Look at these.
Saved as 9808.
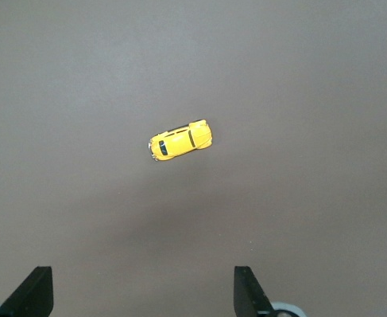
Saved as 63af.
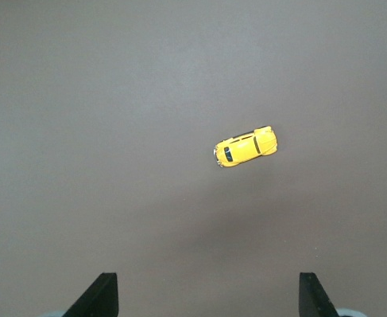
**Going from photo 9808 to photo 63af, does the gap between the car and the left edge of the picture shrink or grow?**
grow

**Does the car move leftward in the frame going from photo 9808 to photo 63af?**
no

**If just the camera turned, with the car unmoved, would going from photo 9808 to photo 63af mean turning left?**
yes

